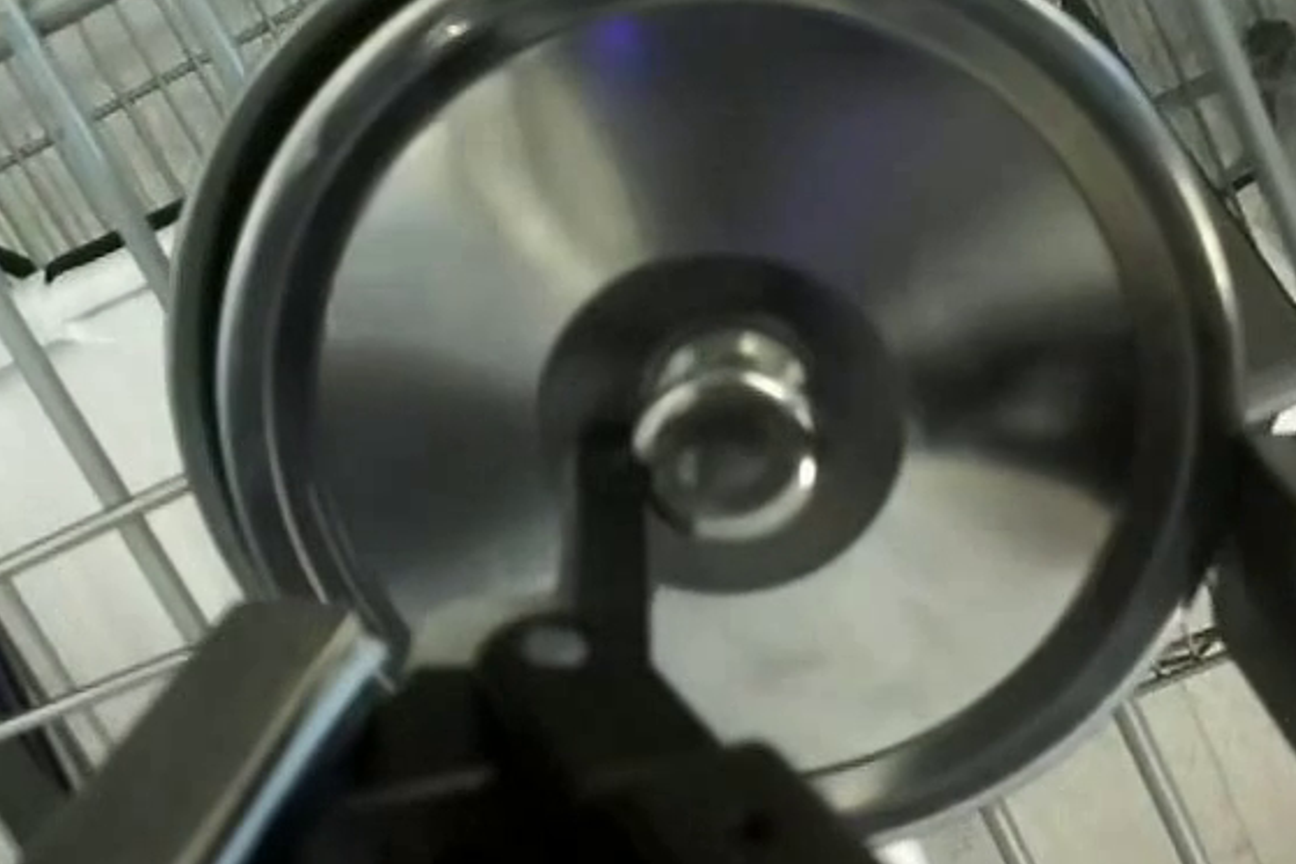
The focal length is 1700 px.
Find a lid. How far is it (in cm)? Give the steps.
Location: (729, 186)
Edge pixels: (279, 145), (1215, 503)
Apparent size = sqrt((1215 - 279)^2 + (503 - 145)^2) = 1002 px
True size ≈ 10.0 cm
Depth = focal length * true size / apparent size = 1700 * 10.0 / 1002 = 17.0 cm
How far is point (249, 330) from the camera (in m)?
0.172
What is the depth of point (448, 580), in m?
0.183
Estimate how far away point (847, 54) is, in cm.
16.3
